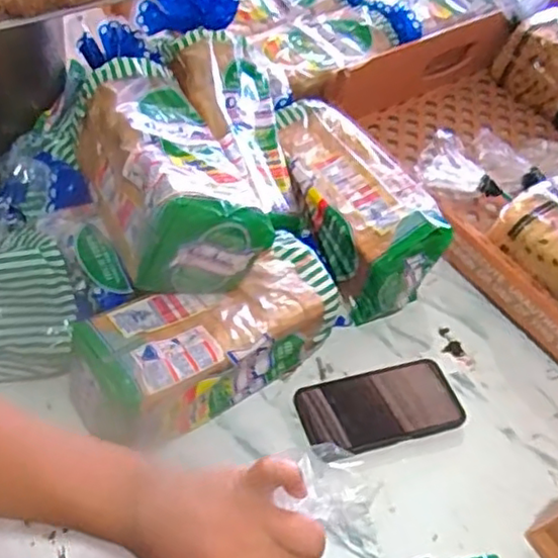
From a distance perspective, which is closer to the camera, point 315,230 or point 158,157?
point 158,157

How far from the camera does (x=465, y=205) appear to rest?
0.93 m

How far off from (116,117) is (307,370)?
34.1 cm

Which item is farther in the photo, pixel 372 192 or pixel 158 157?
pixel 372 192

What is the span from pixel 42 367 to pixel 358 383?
33.3 centimetres

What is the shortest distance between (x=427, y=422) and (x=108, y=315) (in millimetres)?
351

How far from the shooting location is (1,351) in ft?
2.02

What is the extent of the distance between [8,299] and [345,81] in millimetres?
544

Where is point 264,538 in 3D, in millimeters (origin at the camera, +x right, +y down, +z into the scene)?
(-10, 140, 361)

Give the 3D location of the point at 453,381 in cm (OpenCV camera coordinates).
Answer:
(18.5, 11.1, 75.1)

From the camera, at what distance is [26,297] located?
2.009 feet

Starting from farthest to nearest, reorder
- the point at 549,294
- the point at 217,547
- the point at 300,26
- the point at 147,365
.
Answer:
the point at 300,26 > the point at 549,294 > the point at 147,365 > the point at 217,547

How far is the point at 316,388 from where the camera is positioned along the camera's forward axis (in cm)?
71.4

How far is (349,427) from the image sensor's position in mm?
701

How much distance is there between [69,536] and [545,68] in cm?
91.6

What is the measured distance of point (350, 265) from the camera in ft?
2.46

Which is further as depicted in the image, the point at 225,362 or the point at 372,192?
the point at 372,192

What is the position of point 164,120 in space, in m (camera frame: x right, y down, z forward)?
(-0.127, -0.173, 0.696)

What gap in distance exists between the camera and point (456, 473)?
69.0 cm

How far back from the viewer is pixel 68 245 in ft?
2.09

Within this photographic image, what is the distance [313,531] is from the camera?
0.37 m

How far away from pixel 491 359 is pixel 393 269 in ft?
0.54

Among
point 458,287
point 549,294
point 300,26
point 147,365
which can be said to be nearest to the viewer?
point 147,365
